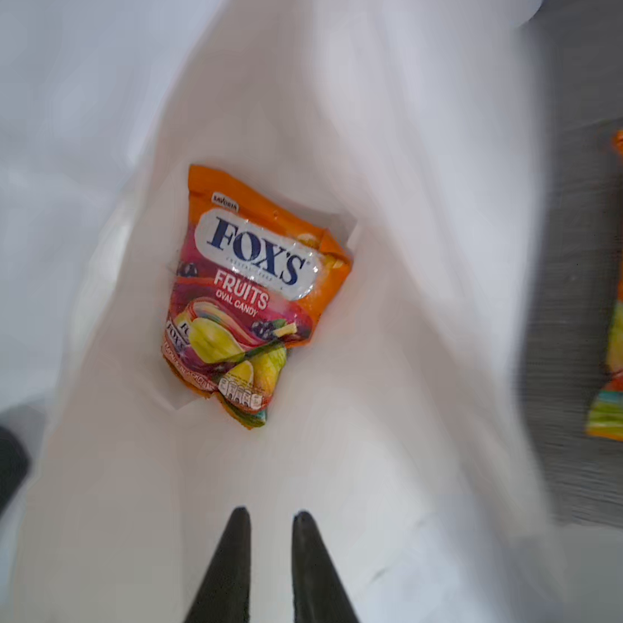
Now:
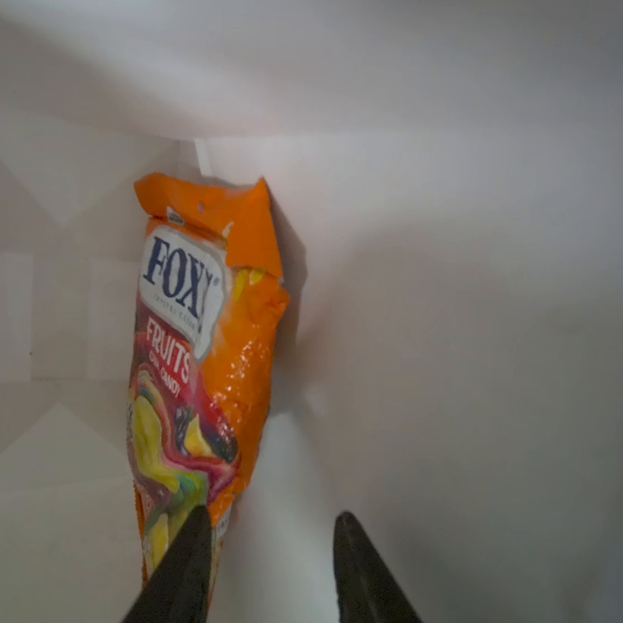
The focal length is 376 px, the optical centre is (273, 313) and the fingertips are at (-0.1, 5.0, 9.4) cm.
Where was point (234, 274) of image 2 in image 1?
[323, 260]
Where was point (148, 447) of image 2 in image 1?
[216, 346]
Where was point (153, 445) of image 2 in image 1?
[225, 343]
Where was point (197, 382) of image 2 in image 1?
[287, 308]
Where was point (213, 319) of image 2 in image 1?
[306, 281]
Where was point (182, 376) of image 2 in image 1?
[259, 305]
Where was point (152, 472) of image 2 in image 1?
[222, 358]
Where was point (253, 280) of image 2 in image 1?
[337, 265]
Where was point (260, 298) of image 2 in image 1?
[339, 274]
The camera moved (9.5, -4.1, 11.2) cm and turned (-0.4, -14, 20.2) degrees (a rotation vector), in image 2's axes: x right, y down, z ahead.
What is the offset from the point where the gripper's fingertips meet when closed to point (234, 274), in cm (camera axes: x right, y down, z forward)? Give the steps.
In image 1: (323, 260)
Lens distortion: small
With the camera's turn undone = (323, 260) rotated by (0.4, 14, -20.2) degrees = (396, 223)
Disparity in x = 396 - 234 = 162 px
Pixels from centre = 396 - 273 = 123 px
Depth = (focal length * move right - pixels from centre * move ahead) / disparity = (376 * 9.5 - 123 * 11.2) / 162 = (3572 - 1377.6) / 162 = 2194.4 / 162 = 13.5 cm
Right of the camera = (x - centre x) * depth / focal length = (234 - 273) * 13.5 / 376 = -1.4 cm
Down from the camera = (y - centre y) * depth / focal length = (274 - 313) * 13.5 / 376 = -1.4 cm
Offset = (right, down, depth) - fingertips = (-1.4, -1.4, 13.5) - (-0.1, 5.0, 9.4) = (-1.3, -6.4, 4.1) cm
Between the fingers? no
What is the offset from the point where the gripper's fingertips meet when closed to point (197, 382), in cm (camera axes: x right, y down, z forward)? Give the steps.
In image 1: (287, 308)
Lens distortion: small
With the camera's turn undone = (287, 308) rotated by (0.4, 14, -20.2) degrees = (377, 284)
Disparity in x = 377 - 197 = 180 px
Pixels from centre = 377 - 273 = 104 px
Depth = (focal length * move right - pixels from centre * move ahead) / disparity = (376 * 9.5 - 104 * 11.2) / 180 = (3572 - 1164.8) / 180 = 2407.2 / 180 = 13.4 cm
Right of the camera ~ -2.7 cm
Down from the camera ~ 2.3 cm
Offset = (right, down, depth) - fingertips = (-2.7, 2.3, 13.4) - (-0.1, 5.0, 9.4) = (-2.6, -2.7, 4.0) cm
Between the fingers? no
